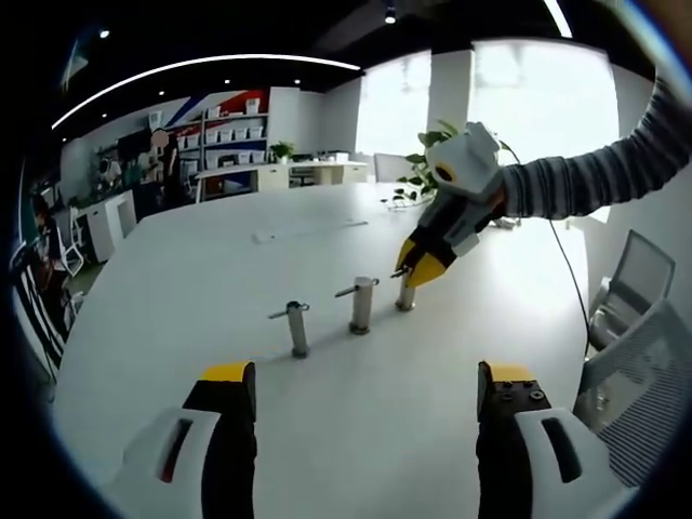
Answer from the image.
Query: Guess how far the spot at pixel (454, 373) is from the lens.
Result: 203 mm.
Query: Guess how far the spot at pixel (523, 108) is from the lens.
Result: 1552 mm.
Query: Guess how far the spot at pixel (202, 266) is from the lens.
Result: 345 mm.
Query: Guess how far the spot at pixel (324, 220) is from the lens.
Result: 604 mm.
